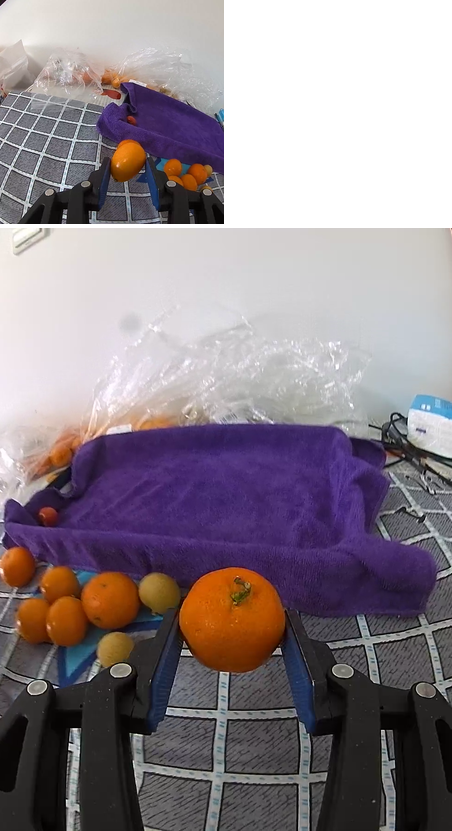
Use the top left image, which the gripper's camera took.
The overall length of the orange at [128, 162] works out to 4.3 centimeters.
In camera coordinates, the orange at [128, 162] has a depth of 10.5 centimeters.
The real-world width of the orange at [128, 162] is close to 3.0 centimeters.
